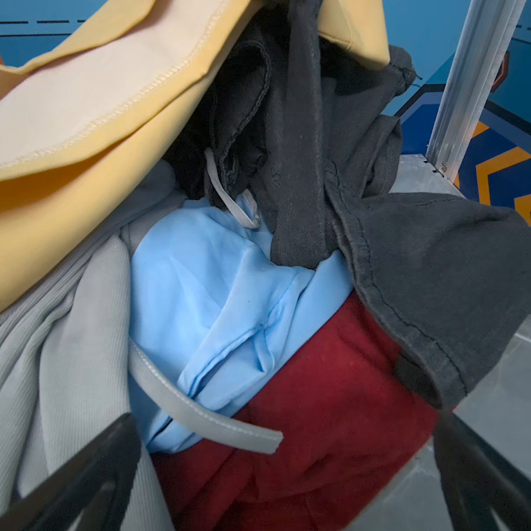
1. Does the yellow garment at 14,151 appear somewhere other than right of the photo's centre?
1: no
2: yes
2
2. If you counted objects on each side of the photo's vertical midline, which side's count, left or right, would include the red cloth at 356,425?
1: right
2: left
1
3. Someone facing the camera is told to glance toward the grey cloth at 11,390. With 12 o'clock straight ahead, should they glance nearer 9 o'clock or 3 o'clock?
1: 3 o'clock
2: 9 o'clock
1
